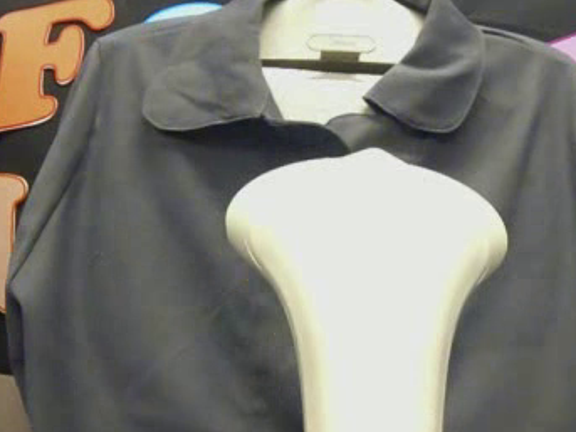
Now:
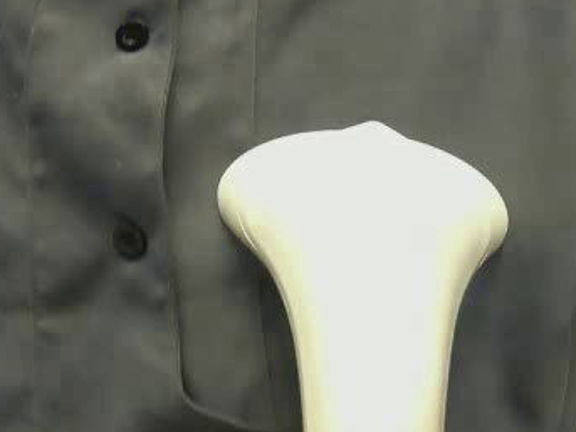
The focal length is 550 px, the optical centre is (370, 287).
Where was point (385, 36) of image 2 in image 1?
[491, 322]
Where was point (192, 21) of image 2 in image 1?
hidden
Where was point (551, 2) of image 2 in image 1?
out of view
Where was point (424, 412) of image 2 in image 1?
moved
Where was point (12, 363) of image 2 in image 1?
out of view
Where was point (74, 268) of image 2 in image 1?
out of view
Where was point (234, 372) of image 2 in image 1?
out of view
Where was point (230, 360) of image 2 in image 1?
out of view
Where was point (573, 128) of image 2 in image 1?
out of view
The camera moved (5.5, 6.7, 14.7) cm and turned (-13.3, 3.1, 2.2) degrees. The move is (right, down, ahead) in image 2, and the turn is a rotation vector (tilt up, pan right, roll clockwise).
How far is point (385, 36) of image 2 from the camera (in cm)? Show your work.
In image 1: (491, 322)
Lens distortion: too large to triangulate
Depth ≈ 22.1 cm
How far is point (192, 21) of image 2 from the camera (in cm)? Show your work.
In image 1: hidden, so can't triangulate
Depth ≈ 20.1 cm
